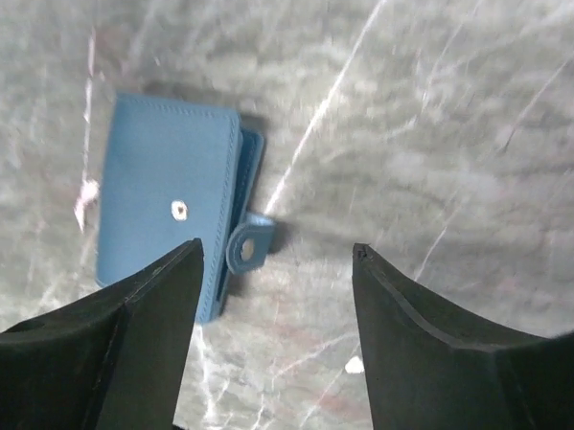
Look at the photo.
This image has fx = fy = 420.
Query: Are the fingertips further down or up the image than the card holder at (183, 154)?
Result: down
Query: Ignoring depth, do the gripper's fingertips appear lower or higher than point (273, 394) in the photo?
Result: higher
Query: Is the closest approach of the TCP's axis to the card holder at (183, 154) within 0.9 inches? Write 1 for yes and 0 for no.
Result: 0
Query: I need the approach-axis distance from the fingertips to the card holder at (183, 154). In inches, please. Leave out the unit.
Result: 2.4
